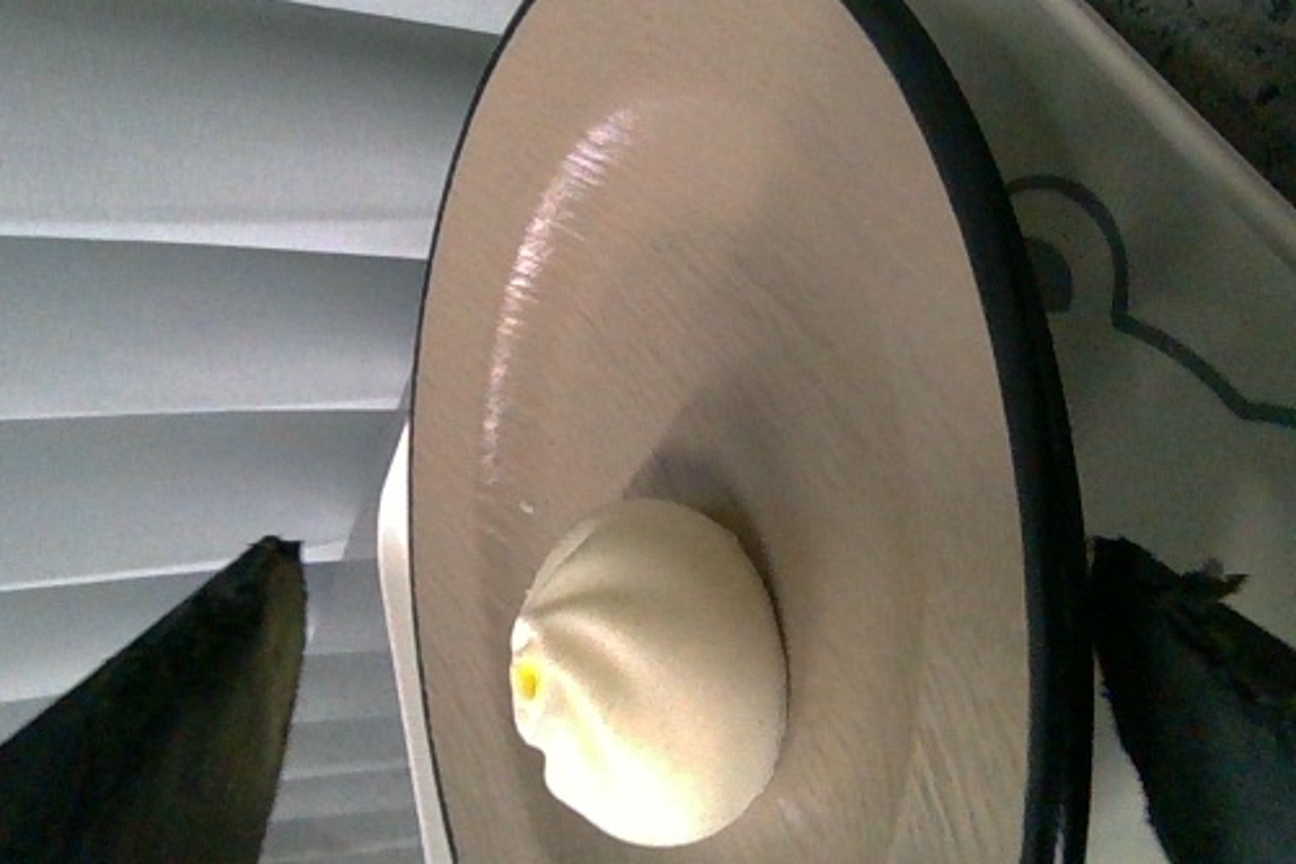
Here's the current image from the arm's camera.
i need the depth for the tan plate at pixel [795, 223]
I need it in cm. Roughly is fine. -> 17 centimetres.
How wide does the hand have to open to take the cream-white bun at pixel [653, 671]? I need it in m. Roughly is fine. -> 0.05 metres.
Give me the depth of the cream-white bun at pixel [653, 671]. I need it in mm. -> 161 millimetres.
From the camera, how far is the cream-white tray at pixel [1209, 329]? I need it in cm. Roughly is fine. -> 13 centimetres.
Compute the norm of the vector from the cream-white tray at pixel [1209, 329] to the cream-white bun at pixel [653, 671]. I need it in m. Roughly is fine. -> 0.09 metres.
